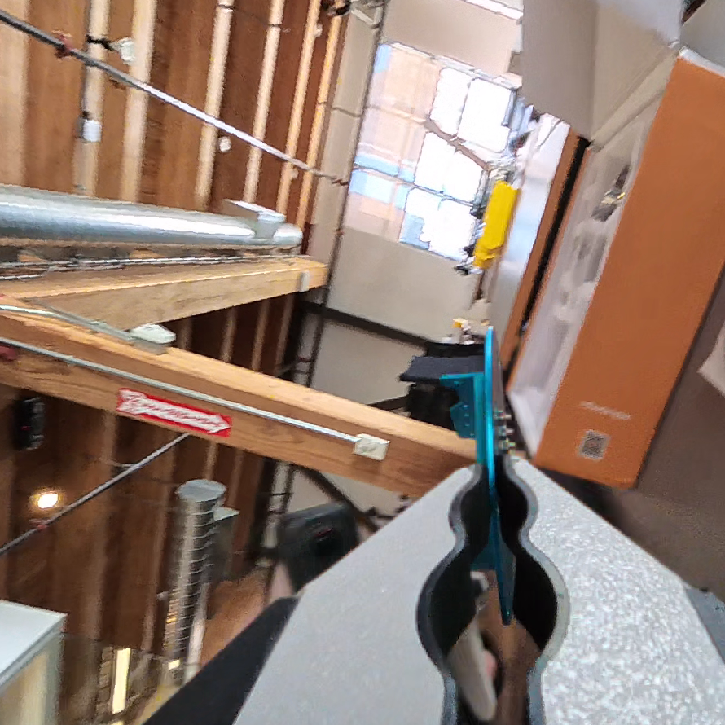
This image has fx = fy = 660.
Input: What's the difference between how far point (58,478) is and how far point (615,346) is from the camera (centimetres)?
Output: 496.3
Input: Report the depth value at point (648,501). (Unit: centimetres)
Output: 44.5
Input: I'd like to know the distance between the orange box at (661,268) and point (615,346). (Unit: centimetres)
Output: 6.1
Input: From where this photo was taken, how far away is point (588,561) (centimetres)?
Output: 9.3
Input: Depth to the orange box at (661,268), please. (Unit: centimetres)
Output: 46.2
